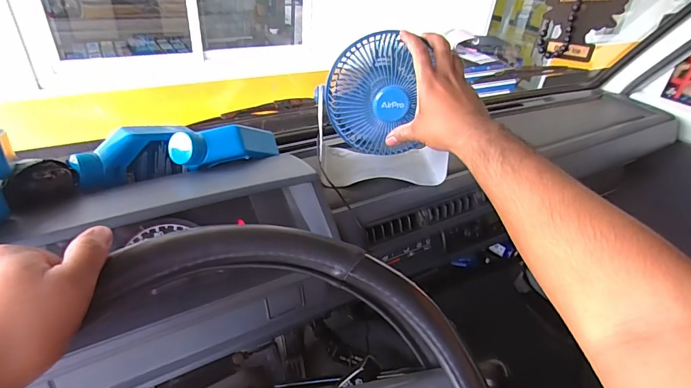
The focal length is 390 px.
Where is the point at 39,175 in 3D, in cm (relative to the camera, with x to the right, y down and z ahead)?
(-31.6, -1.9, 40.6)

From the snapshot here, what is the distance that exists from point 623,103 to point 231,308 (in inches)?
42.29

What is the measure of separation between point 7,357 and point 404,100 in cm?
45.5

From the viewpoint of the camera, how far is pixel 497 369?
419 millimetres

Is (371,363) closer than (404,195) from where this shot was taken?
Yes

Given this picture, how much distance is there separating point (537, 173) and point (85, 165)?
0.481 m

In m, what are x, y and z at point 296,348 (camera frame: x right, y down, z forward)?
(-0.127, 0.405, 1.023)

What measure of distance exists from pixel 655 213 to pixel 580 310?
0.959 meters

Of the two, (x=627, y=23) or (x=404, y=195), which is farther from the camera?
(x=627, y=23)

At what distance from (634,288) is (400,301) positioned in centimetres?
16.2

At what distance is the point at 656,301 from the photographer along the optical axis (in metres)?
0.241

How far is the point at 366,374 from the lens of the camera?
0.369 m

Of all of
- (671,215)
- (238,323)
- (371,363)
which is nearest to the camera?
(371,363)

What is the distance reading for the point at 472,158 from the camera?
0.409 meters

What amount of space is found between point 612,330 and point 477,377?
0.111m

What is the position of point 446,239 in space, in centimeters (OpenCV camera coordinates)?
(17.1, 7.8, 66.3)

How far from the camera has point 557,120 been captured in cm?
116.1

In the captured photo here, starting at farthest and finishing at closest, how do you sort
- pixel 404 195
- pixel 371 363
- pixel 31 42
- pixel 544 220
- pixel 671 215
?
1. pixel 31 42
2. pixel 671 215
3. pixel 404 195
4. pixel 371 363
5. pixel 544 220

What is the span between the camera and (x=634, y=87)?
98.6 centimetres

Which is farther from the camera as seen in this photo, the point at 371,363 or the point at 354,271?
the point at 371,363

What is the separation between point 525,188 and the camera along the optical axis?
1.121ft

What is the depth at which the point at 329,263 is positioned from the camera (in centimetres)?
32.0

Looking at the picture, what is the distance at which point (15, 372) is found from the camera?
19.9 centimetres
